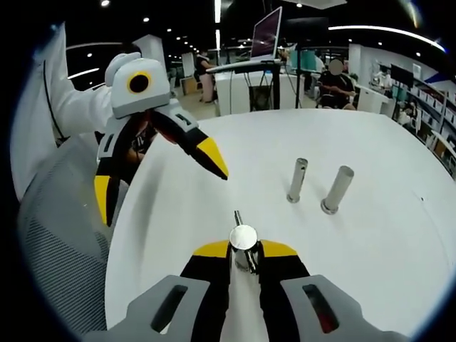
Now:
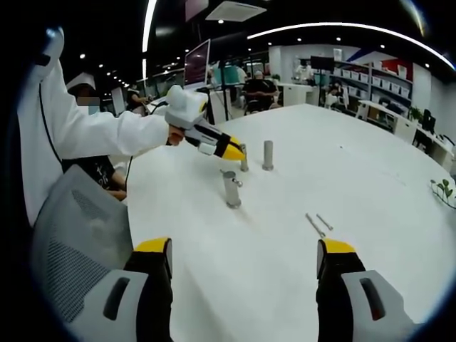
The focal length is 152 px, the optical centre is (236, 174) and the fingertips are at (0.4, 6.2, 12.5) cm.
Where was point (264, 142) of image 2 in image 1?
[339, 168]
